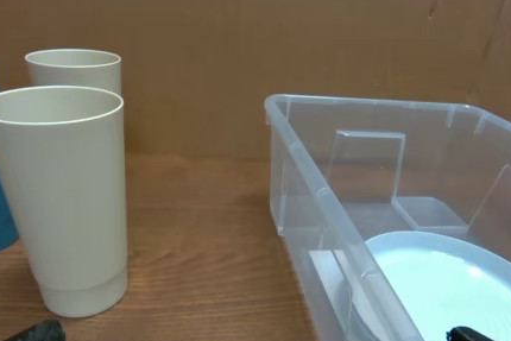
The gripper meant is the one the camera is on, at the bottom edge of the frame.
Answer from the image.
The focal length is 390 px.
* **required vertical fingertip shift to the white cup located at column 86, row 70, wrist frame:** 25 millimetres up.
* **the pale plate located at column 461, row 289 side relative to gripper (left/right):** Right.
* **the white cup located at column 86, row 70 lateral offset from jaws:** 162 millimetres left.
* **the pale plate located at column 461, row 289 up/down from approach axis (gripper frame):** 151 millimetres down.
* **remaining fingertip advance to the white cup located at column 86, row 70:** 307 millimetres.
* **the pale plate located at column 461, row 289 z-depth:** 348 millimetres.
